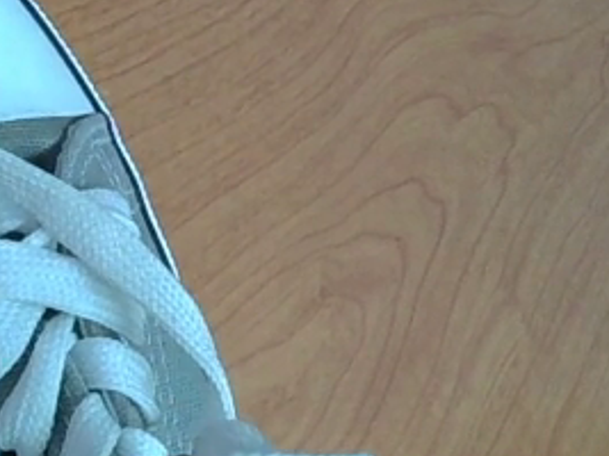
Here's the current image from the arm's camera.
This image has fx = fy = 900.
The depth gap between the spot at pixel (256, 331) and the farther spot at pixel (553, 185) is 0.12 meters.
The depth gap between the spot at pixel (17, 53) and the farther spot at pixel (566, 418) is 0.15 meters.
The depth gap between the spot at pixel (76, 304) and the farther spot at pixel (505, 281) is 0.17 meters.
